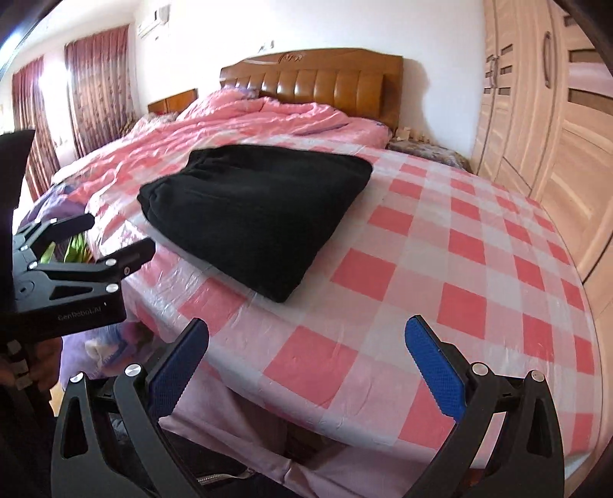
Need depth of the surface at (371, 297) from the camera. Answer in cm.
About 22.3 cm.
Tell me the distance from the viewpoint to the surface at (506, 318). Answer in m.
About 0.187 m.
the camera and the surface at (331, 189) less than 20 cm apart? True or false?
False.
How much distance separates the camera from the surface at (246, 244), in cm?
About 21.1 cm.
